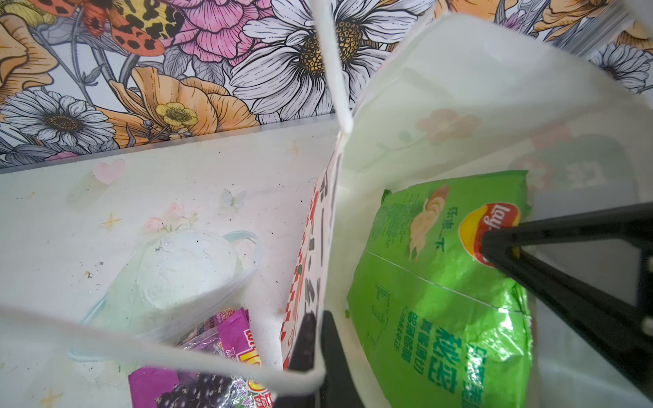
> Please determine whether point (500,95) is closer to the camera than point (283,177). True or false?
true
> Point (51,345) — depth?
roughly 0.308m
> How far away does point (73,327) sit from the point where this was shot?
roughly 0.312m
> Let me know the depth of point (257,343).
roughly 0.323m
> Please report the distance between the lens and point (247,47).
roughly 0.339m
